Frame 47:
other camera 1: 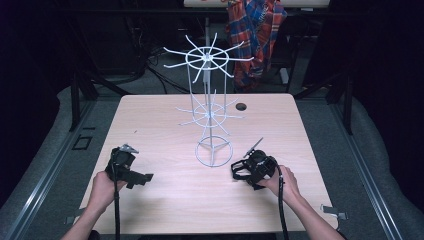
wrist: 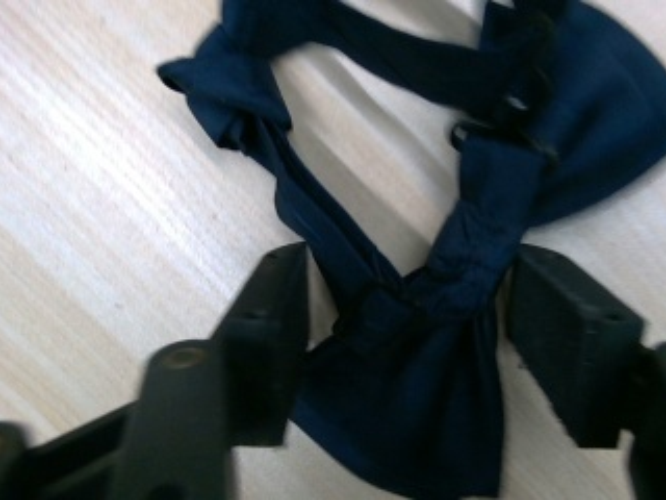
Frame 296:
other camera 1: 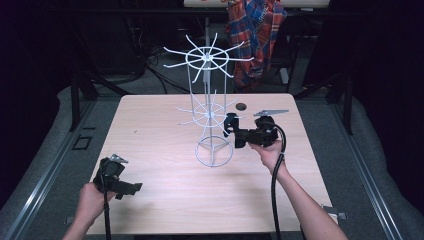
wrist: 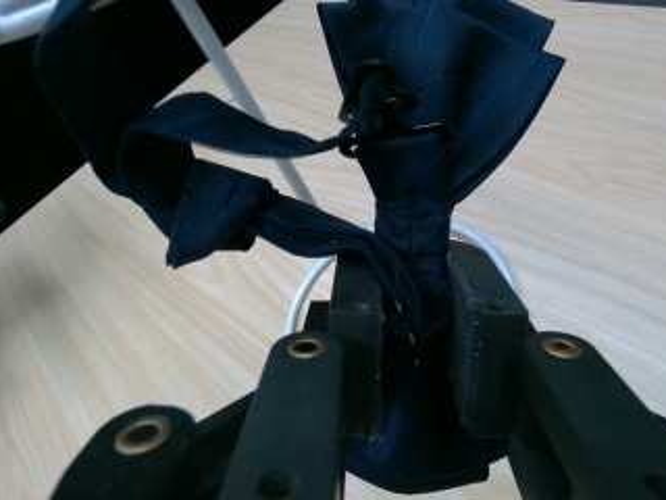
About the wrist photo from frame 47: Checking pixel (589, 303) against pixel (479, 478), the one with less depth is pixel (589, 303).
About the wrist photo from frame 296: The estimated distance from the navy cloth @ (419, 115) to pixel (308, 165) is 29 cm.
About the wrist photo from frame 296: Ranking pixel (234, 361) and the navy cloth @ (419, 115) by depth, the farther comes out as pixel (234, 361).
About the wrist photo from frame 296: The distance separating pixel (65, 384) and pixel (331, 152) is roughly 26 cm.
